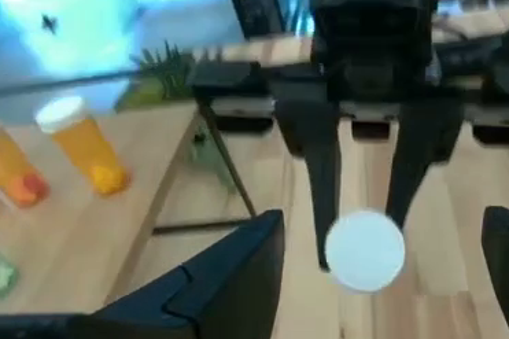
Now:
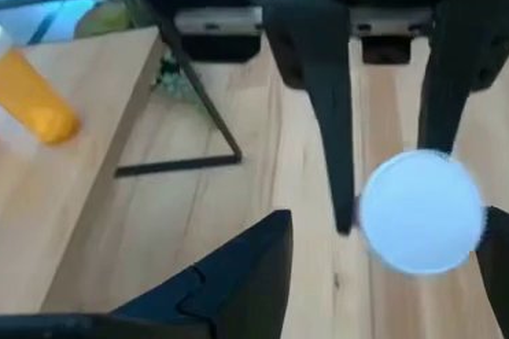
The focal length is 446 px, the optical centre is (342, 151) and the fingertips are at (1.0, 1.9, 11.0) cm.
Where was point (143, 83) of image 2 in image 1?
[183, 146]
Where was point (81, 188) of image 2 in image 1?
[128, 234]
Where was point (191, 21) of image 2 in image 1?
[224, 106]
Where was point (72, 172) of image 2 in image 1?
[120, 219]
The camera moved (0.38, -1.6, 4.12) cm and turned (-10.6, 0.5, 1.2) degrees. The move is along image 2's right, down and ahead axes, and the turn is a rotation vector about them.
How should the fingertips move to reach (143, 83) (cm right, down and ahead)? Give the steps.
Match in image 1: (183, 146)
Lens distortion: small
Corrected for the turn = (183, 146) rotated by (10.6, -0.5, -1.2) degrees = (175, 66)
Disparity in x = 175 - 143 = 32 px
Pixels from centre = 175 - 342 = -167 px
Depth = (focal length * move right - pixels from centre * move ahead) / disparity = (446 * 0.38 - (-167) * 4.12) / 32 = (169.48 - (-688.04)) / 32 = 857.52 / 32 = 26.8 cm
Right of the camera = (x - centre x) * depth / focal length = (143 - 342) * 26.8 / 446 = -12.0 cm
Down from the camera = (y - centre y) * depth / focal length = (83 - 151) * 26.8 / 446 = -4.1 cm
Offset = (right, down, depth) - fingertips = (-12.0, -4.1, 26.8) - (1.0, 1.9, 11.0) = (-13.0, -6.0, 15.8) cm
Is that point where the fingertips would close? no
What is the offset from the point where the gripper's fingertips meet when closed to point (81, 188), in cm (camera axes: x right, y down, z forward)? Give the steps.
Match in image 1: (128, 234)
Lens distortion: small
Corrected for the turn = (128, 234) rotated by (10.6, -0.5, -1.2) degrees = (128, 155)
Disparity in x = 128 - 81 = 47 px
Pixels from centre = 128 - 342 = -214 px
Depth = (focal length * move right - pixels from centre * move ahead) / disparity = (446 * 0.38 - (-214) * 4.12) / 47 = (169.48 - (-881.68)) / 47 = 1051.16 / 47 = 22.4 cm
Right of the camera ~ -13.3 cm
Down from the camera ~ 1.9 cm
Offset = (right, down, depth) - fingertips = (-13.3, 1.9, 22.4) - (1.0, 1.9, 11.0) = (-14.3, 0.0, 11.4) cm
Is that point where the fingertips would close? no
